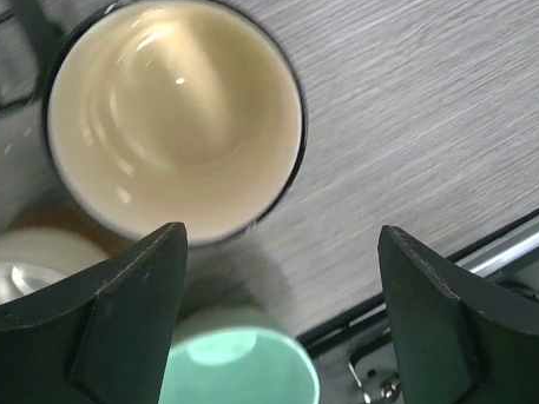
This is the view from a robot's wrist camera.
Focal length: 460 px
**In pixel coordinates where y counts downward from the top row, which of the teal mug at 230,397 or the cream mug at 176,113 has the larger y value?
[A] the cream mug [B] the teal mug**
B

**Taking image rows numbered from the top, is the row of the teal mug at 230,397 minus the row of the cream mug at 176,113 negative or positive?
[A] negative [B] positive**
B

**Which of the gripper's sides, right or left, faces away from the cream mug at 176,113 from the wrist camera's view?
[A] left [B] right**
B

